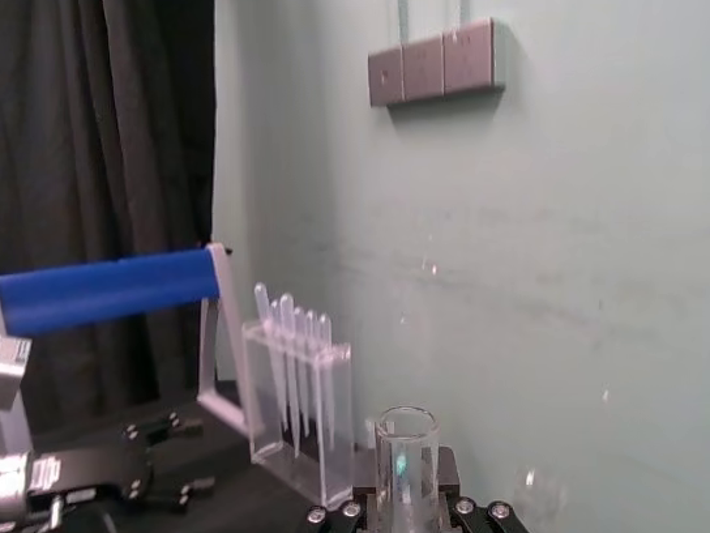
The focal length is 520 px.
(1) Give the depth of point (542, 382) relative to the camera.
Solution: about 77.5 cm
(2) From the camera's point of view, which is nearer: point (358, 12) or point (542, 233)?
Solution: point (542, 233)
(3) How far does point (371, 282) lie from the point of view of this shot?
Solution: about 106.8 cm
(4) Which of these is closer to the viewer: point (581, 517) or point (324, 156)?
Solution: point (581, 517)
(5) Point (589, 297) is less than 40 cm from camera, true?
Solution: no
